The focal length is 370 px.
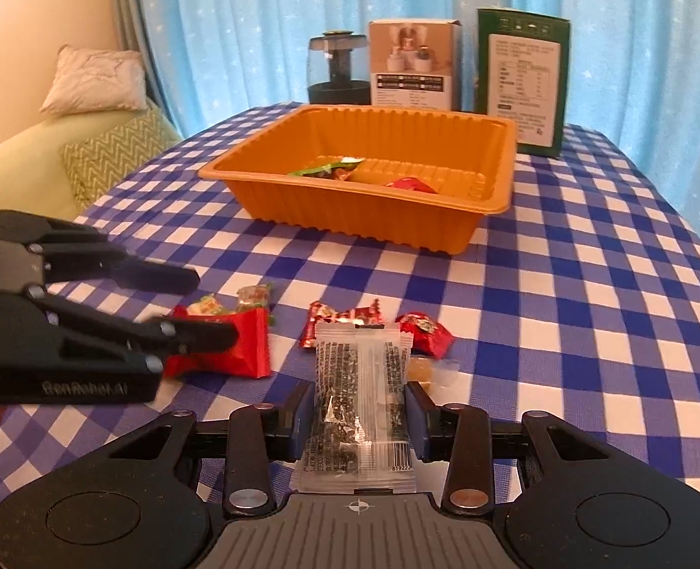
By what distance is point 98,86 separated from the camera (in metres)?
1.03

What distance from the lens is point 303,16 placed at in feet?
2.74

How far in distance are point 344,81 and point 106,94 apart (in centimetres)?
105.0

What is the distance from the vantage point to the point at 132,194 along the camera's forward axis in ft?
1.53

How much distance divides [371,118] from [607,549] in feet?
1.49

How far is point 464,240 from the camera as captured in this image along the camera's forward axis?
0.919 ft

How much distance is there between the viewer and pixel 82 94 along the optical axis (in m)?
0.99

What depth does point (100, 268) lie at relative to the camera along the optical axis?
17.0cm

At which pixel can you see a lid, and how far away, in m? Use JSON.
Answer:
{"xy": [338, 34], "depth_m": 0.562}

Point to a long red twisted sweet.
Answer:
(349, 317)

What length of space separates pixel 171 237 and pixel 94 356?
10.96 inches

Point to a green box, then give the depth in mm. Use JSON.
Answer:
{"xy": [522, 80], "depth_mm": 401}

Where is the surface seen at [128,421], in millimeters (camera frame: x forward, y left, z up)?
(193, 138, -83)

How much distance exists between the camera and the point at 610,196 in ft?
1.18

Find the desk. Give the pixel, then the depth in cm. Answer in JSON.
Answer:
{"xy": [584, 305], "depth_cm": 23.8}

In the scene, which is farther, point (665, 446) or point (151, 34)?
point (151, 34)

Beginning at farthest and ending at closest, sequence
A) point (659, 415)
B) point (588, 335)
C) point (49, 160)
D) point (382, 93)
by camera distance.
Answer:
point (49, 160) → point (382, 93) → point (588, 335) → point (659, 415)

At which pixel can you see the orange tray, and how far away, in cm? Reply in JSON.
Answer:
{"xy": [374, 213], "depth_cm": 29.0}

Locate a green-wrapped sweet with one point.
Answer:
[330,170]

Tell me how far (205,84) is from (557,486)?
4.894 feet

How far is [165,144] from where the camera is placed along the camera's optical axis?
1197mm

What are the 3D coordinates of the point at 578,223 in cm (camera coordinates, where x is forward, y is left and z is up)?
(32.3, -22.6, 6.3)

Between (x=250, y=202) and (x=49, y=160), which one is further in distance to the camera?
(x=49, y=160)
